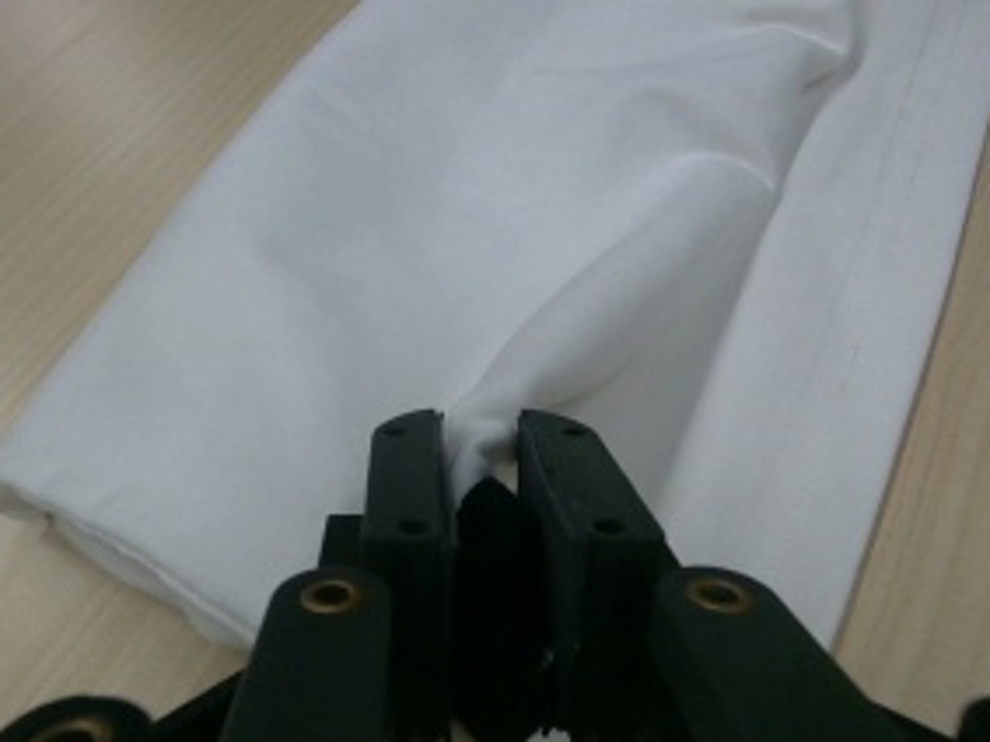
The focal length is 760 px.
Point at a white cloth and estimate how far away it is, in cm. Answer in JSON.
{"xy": [582, 208], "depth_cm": 19.4}
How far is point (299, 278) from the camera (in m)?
0.202
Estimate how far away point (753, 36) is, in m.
0.214
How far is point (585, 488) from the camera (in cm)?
8.6
